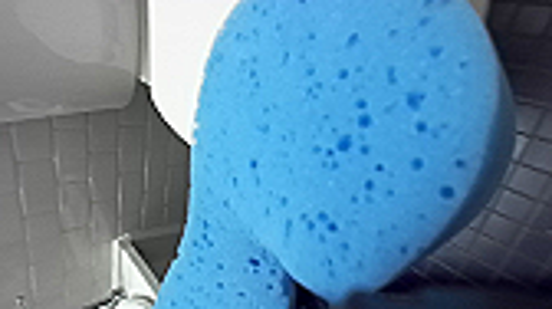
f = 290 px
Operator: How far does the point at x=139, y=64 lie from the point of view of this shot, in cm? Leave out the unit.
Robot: 61.2
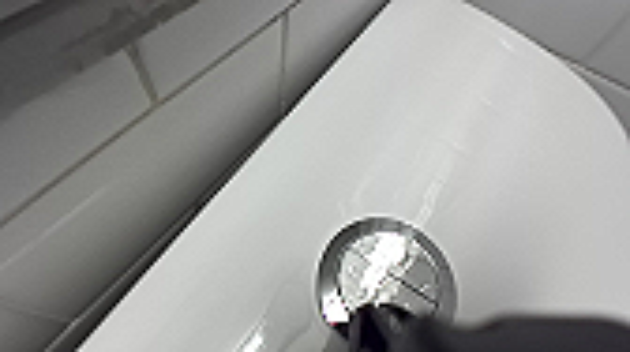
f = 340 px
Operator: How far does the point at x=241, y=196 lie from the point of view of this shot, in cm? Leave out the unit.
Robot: 23.1
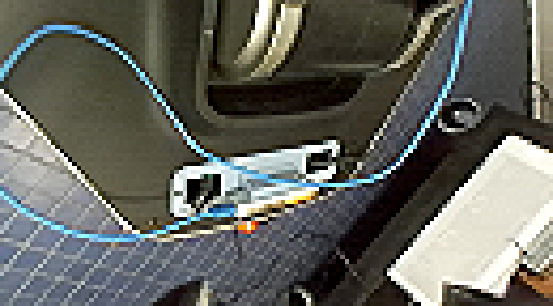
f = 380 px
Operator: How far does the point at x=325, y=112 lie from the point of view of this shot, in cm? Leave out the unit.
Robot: 40.8
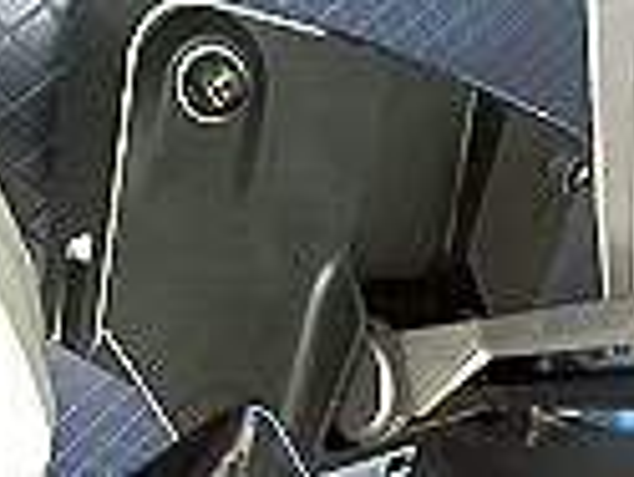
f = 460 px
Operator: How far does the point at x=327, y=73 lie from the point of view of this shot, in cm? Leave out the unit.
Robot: 38.0
